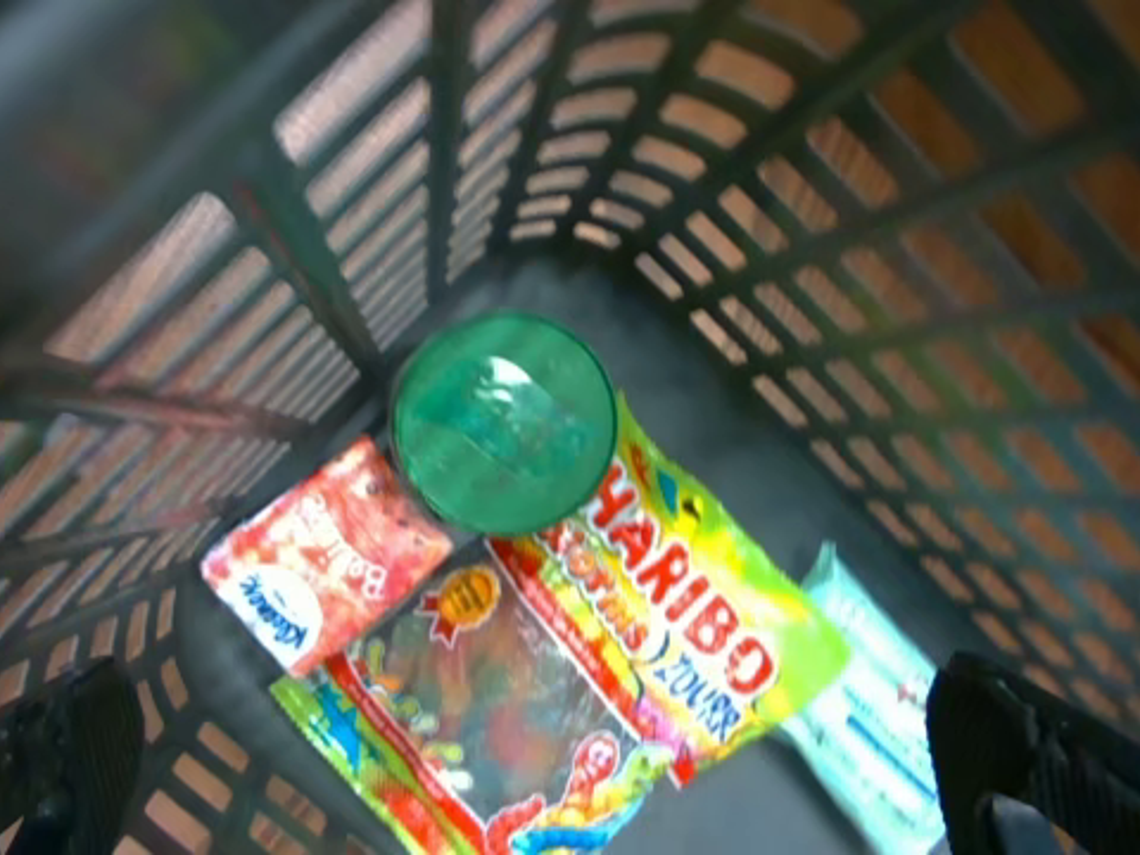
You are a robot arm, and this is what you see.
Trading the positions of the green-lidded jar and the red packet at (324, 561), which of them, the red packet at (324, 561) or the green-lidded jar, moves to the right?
the red packet
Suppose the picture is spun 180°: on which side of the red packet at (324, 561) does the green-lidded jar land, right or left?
left
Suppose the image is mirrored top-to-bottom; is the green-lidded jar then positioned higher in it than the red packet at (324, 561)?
no
